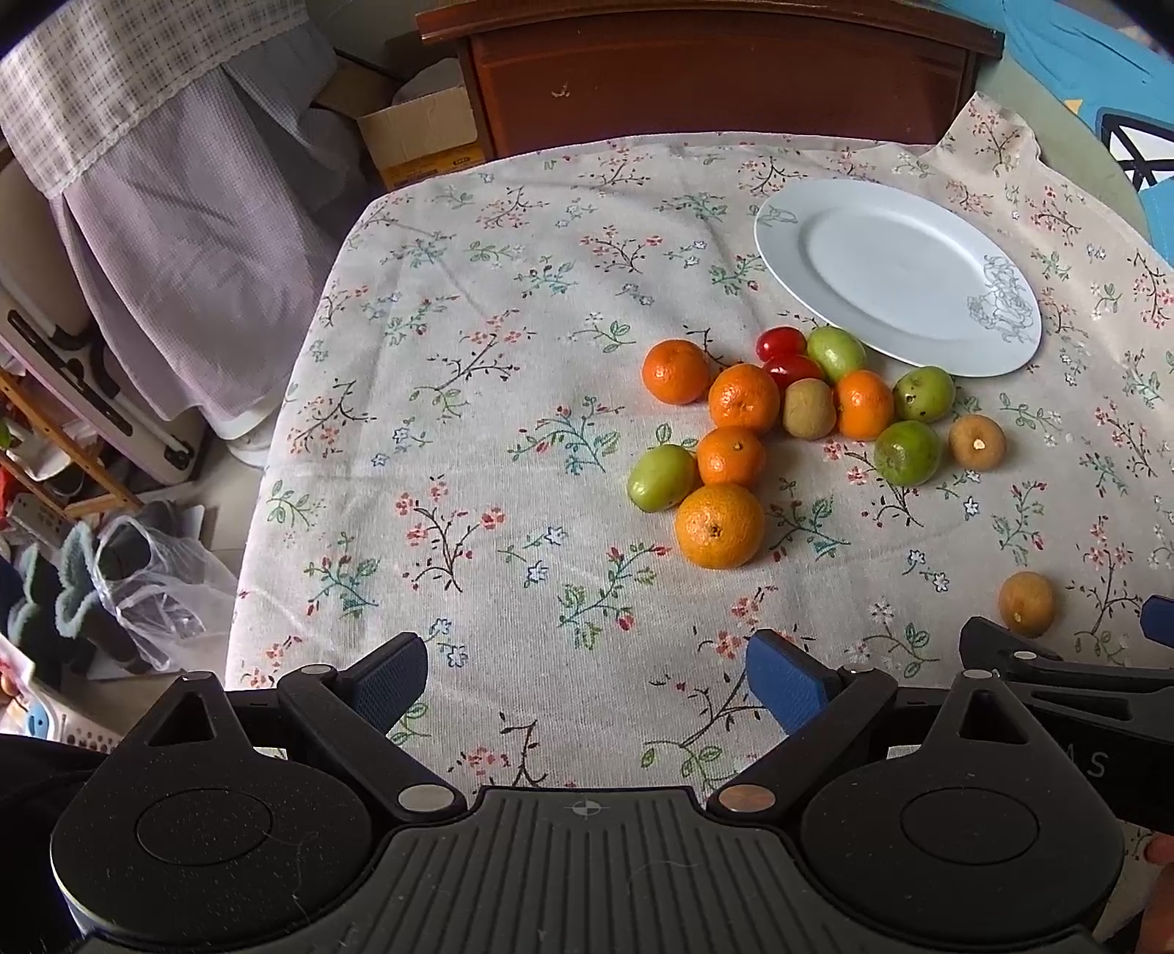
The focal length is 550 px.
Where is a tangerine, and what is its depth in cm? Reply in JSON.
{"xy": [674, 372], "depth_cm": 24.2}
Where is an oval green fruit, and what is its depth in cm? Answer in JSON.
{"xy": [662, 478], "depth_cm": 21.8}
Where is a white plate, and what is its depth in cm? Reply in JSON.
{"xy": [878, 260], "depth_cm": 29.6}
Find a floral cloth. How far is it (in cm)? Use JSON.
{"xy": [467, 422], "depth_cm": 26.8}
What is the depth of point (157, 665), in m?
0.424
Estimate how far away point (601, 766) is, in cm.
18.1
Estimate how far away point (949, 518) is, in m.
0.210
